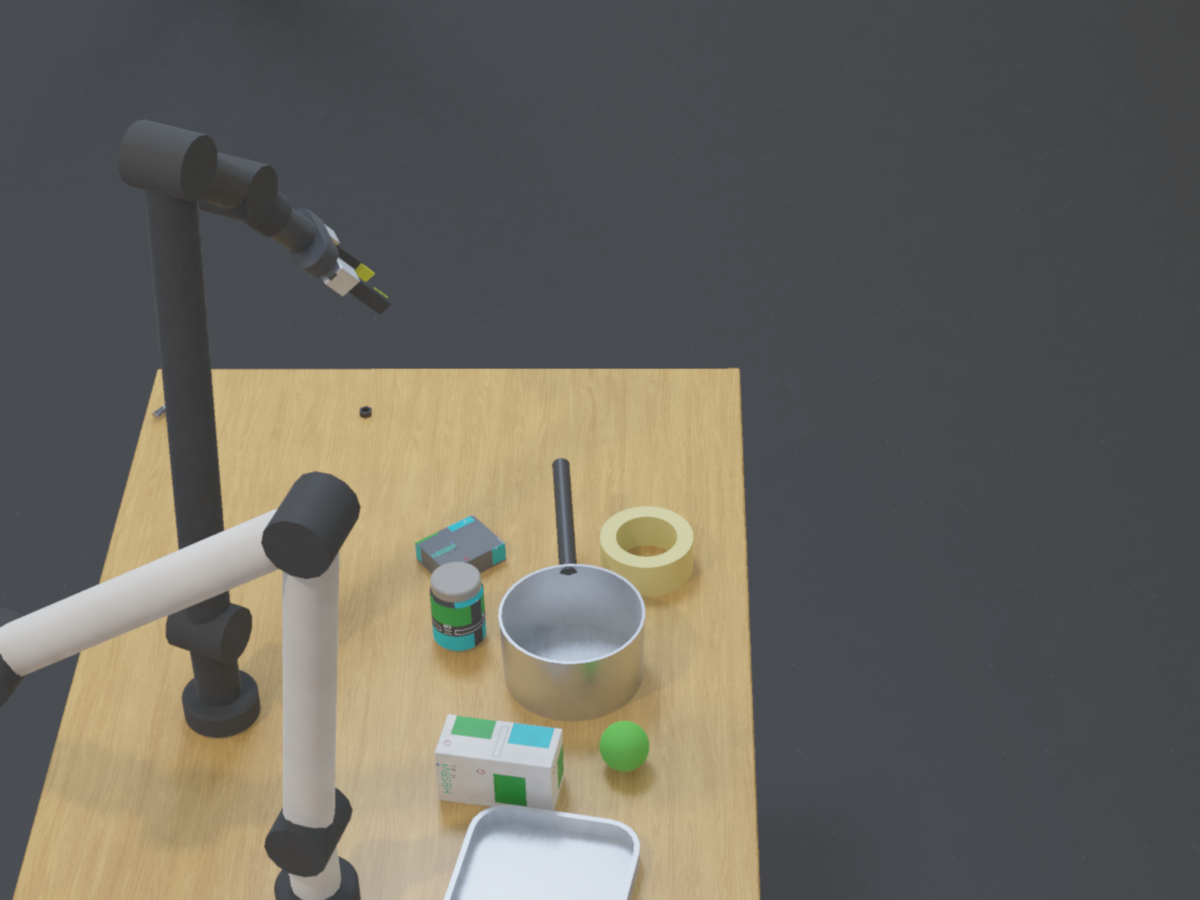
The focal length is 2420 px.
Looking through the camera, the pot at pixel <572, 630> is about 2.91 meters away.
The range from the camera to the jar at pixel <457, 606> is 2.84 meters.
From the viewpoint of this photo, the ball at pixel <624, 746> is 2.70 meters away.
By my estimate, pixel <559, 577> is 2.87 meters from the camera.
